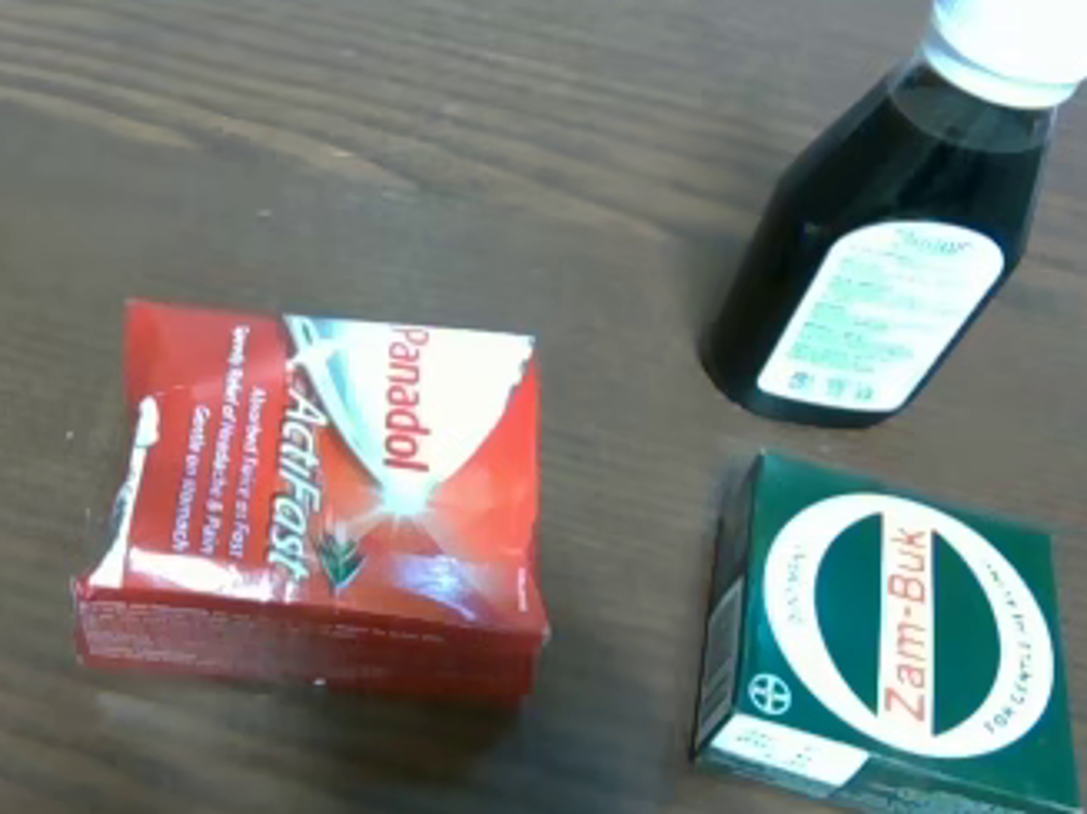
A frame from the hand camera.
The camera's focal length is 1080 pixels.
Q: what depth is the green box at (889, 642) at
No need to be exact.
A: around 200 mm
Q: what depth is the dark bottle at (909, 197) at
No need to be exact.
A: around 206 mm
Q: what depth is the red box at (317, 503) at
No need to be exact.
A: around 197 mm
Q: Measure the width of the red box at (317, 503) from the image. No need to be exact.
A: around 77 mm
